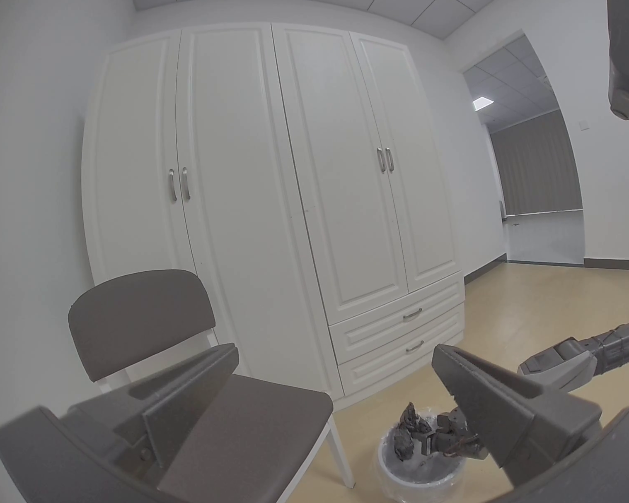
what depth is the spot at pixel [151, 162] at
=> I'd say 0.60 m.
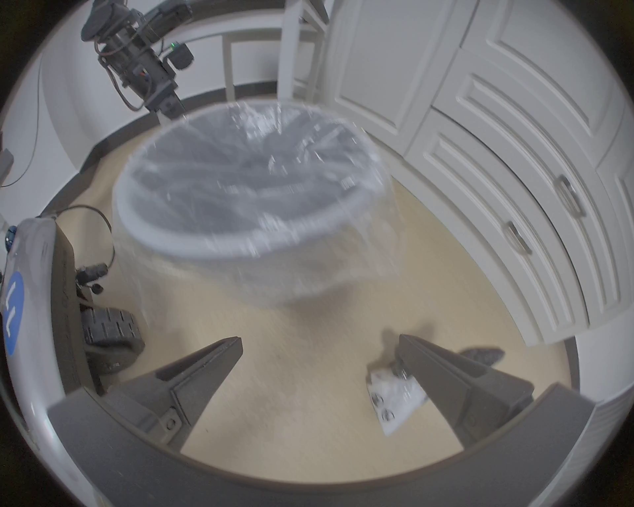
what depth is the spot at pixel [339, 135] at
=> I'd say 0.16 m.
